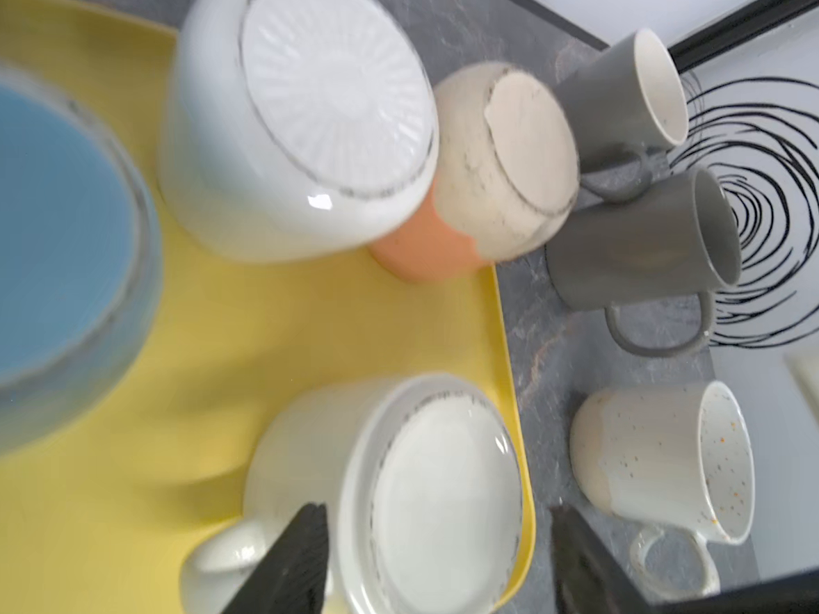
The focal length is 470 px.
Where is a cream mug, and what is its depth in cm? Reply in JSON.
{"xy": [391, 448], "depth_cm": 14.8}
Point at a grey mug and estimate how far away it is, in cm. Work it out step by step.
Pixel: (622, 98)
Edge pixels: (606, 50), (647, 186)
Span in pixels = sqrt((647 - 606)**2 + (186 - 50)**2) = 142 px
Real span ~ 9.3 cm
Depth = focal length * real span / span in pixels = 470 * 9.3 / 142 = 30.8 cm
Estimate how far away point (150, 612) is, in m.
0.162
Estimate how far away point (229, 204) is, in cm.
14.9
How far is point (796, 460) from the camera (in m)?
0.547
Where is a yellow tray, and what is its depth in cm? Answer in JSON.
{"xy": [10, 561], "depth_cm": 14.2}
